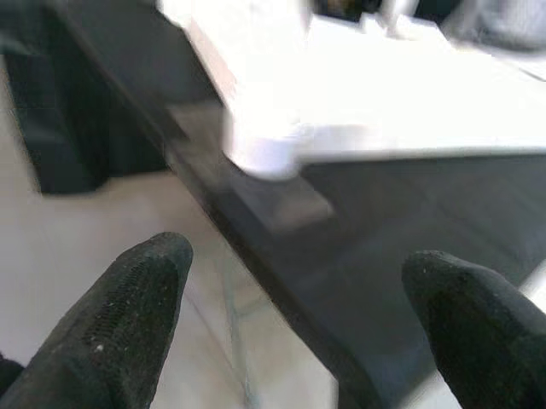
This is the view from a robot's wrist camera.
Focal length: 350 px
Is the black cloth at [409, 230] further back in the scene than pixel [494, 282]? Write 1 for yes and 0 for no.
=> 1
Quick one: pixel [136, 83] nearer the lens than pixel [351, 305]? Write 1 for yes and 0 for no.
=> 0
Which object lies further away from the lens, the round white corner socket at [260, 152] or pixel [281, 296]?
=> round white corner socket at [260, 152]
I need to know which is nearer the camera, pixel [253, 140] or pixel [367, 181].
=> pixel [253, 140]
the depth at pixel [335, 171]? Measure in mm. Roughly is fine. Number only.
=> 287
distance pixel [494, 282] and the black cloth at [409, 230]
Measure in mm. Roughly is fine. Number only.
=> 185
